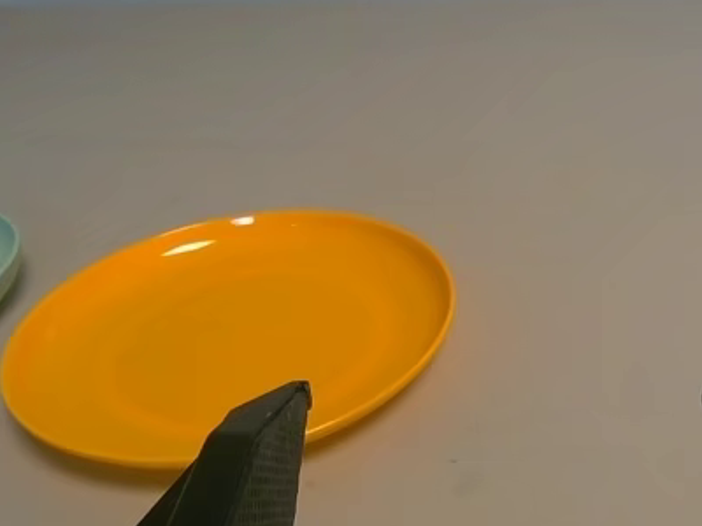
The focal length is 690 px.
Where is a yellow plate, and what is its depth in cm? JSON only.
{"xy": [220, 311], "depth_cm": 32.9}
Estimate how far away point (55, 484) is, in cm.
26.0
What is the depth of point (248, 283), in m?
0.346
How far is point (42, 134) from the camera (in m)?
0.535
